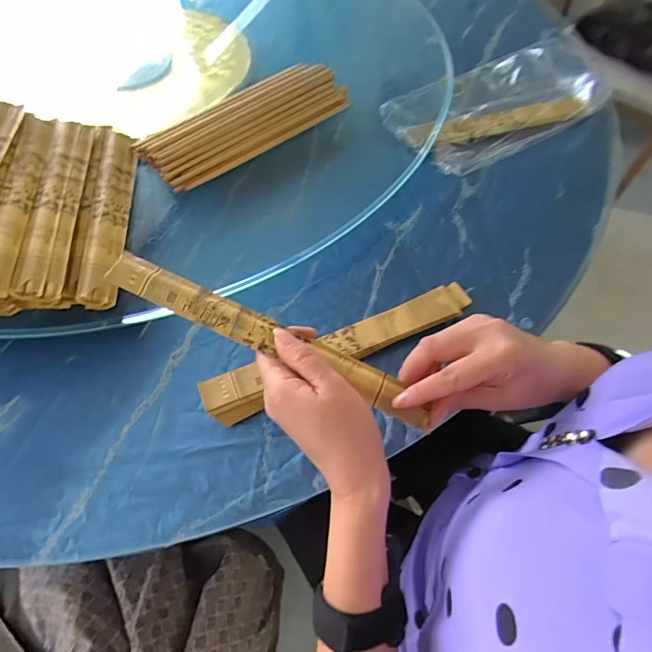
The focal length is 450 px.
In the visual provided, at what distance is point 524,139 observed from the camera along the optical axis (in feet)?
1.95

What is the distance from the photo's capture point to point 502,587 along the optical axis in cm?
23.4

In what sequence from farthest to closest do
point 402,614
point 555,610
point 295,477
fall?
point 295,477, point 402,614, point 555,610

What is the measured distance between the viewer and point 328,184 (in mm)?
582

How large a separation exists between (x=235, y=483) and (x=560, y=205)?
0.49m

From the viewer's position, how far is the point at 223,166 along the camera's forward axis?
540 millimetres

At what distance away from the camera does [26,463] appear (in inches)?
15.75

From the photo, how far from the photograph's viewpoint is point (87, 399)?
0.43 m

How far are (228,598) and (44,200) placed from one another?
0.51 m

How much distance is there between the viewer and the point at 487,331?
12.24 inches

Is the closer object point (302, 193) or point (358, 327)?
point (358, 327)

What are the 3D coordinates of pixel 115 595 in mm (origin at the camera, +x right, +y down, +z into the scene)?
(-250, 320, 529)

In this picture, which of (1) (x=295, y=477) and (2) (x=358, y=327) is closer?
(1) (x=295, y=477)

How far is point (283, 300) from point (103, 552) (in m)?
0.28

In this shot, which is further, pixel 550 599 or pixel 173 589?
pixel 173 589

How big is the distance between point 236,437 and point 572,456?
0.27 m

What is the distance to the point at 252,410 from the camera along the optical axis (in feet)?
1.35

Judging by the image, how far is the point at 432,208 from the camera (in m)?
0.55

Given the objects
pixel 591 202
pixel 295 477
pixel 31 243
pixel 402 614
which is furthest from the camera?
pixel 591 202

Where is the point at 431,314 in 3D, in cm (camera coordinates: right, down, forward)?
(10.6, -1.2, 44.8)

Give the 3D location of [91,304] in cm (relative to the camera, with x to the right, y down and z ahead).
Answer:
(-22.7, -2.1, 43.1)

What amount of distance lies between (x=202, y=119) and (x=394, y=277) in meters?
0.31

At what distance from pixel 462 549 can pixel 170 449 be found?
25.7 cm
